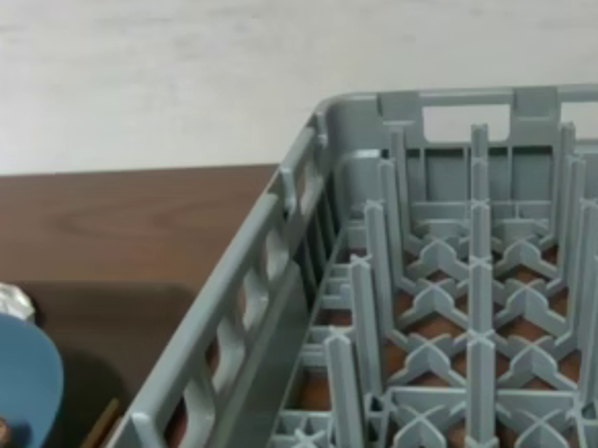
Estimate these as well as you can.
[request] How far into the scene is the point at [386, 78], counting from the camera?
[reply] 23.1 inches
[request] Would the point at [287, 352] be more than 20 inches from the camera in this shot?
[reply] nope
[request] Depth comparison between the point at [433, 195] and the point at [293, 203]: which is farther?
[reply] the point at [433, 195]
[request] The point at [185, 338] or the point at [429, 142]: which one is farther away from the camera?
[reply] the point at [429, 142]
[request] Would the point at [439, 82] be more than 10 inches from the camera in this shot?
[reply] yep
